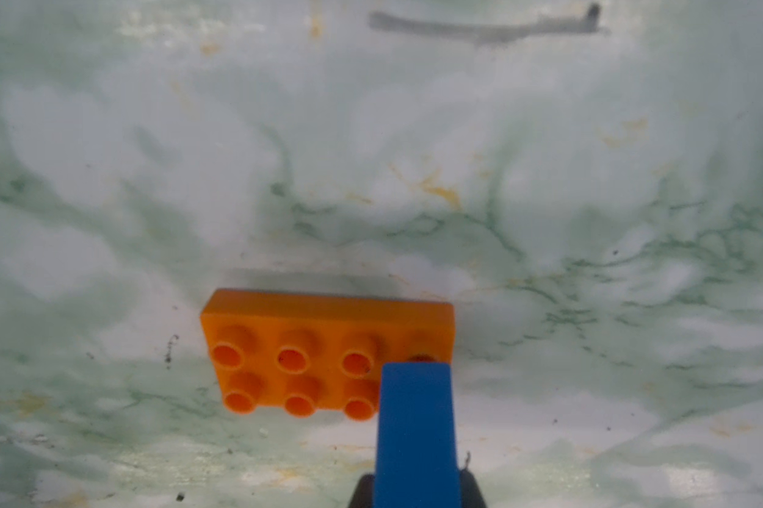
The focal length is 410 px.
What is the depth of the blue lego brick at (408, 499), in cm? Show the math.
Physical span ~ 1.5 cm
Endpoints: (373, 499), (461, 499)
Span in the image = 461 - 373 = 88 px
Depth = focal length * physical span / span in the image = 410 * 1.5 / 88 = 7.0 cm
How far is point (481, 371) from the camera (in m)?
0.120
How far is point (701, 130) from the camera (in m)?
0.084
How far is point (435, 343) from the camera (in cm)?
9.9
